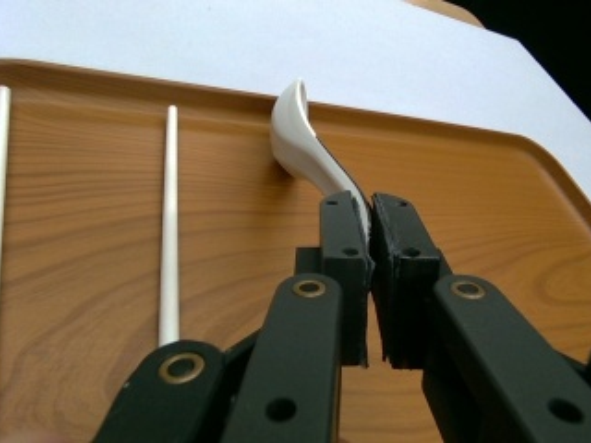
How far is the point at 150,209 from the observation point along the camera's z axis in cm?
15.2

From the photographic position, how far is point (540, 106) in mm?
406

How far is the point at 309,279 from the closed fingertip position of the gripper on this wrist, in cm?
3.9

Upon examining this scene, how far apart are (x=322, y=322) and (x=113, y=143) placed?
0.435ft

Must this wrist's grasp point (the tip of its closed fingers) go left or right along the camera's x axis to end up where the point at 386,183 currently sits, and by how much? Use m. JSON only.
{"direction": "right", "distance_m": 0.033}

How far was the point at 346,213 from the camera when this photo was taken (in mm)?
100

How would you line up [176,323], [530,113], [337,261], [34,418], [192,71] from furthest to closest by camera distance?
[530,113], [192,71], [176,323], [34,418], [337,261]

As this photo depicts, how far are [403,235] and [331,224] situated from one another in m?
0.017

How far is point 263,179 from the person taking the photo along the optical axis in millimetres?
183

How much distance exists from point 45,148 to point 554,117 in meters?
0.451

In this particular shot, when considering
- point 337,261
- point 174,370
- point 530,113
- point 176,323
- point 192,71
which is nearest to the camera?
point 174,370

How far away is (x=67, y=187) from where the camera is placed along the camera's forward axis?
5.67 inches

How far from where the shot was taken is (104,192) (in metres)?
0.148

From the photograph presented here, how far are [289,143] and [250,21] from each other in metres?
0.146

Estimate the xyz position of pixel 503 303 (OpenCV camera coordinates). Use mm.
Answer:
(36, 14, 67)

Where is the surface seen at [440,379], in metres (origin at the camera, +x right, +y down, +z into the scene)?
(0.027, 0.029, 0.072)

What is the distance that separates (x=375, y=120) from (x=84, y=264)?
173 mm

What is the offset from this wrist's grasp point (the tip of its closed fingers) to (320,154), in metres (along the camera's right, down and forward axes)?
(-0.008, -0.027, 0.039)

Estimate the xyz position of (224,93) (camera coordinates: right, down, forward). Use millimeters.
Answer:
(-33, -61, 192)

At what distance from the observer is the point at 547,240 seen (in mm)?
252

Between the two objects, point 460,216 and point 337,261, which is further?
point 460,216

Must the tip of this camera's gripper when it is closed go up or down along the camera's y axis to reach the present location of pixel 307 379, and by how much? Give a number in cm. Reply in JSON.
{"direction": "down", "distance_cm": 1.9}

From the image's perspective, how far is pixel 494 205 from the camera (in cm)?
24.9

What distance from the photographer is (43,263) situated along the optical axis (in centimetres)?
12.7

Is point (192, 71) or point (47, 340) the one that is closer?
point (47, 340)

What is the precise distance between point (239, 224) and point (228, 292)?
3.1 centimetres
